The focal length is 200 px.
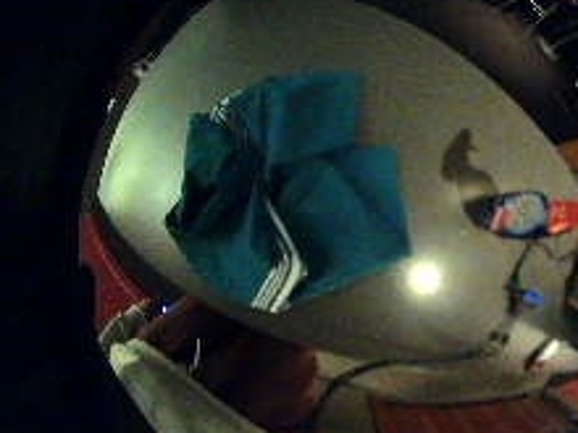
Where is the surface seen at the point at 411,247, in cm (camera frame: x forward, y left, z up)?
(26.8, -18.6, -4.8)

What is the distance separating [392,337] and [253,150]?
1.310ft

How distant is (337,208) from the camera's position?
28.9cm

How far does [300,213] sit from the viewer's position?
30.5cm

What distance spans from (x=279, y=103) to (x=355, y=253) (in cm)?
26.9

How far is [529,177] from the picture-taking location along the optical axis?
0.675 feet

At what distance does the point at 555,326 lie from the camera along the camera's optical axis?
0.433 ft

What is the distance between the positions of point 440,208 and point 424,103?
20.3cm

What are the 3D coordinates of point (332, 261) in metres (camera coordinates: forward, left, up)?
(0.293, -0.062, -0.067)

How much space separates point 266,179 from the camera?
308mm

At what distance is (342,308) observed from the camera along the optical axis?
315 millimetres

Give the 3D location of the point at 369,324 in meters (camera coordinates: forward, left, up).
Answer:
(0.302, -0.128, -0.192)

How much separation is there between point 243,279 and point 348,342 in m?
0.216

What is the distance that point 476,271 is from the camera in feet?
0.795

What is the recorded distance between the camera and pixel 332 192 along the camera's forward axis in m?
0.292

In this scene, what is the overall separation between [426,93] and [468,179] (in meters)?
0.188

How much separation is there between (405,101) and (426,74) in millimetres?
90

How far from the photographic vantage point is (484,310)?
0.757ft
